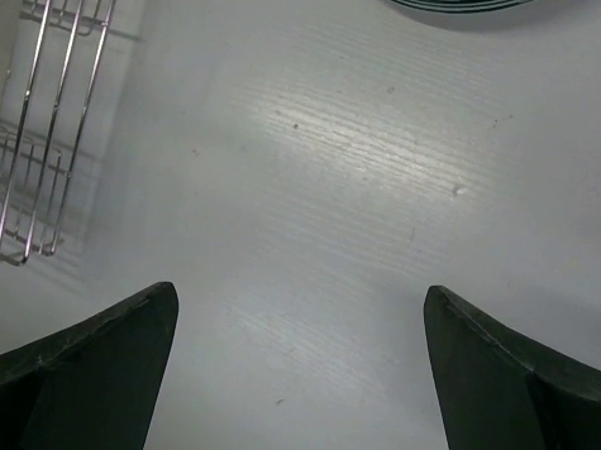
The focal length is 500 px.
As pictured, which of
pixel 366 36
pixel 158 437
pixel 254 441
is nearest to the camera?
pixel 366 36

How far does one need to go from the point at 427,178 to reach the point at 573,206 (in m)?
0.077

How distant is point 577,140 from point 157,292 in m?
0.224

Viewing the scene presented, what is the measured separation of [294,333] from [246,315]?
0.117 ft

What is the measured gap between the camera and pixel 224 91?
1.088 feet

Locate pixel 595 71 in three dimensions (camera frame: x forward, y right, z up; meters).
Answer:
(0.248, 0.150, 0.078)

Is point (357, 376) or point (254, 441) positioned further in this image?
point (254, 441)

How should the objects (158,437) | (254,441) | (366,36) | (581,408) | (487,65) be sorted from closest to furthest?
(581,408) < (487,65) < (366,36) < (254,441) < (158,437)

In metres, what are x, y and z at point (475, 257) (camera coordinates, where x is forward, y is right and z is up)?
(0.270, 0.096, -0.018)

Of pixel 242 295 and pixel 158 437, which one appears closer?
pixel 242 295

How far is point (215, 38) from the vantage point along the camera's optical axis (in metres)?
0.334

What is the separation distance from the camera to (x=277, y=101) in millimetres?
317

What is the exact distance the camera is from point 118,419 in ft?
0.357

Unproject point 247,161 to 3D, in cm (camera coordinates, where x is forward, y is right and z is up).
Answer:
(32.5, -3.5, 4.1)

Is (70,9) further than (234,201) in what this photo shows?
Yes

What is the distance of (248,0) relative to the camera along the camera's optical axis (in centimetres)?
32.4

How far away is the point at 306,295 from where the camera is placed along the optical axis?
12.16 inches

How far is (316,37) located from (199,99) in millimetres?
91

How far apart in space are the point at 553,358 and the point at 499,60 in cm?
21.9

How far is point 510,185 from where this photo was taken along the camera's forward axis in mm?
263

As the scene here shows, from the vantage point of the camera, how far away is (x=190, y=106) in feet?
1.122

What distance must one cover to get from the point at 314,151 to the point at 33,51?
25.0 centimetres

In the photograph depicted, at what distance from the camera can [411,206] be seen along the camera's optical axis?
0.284m
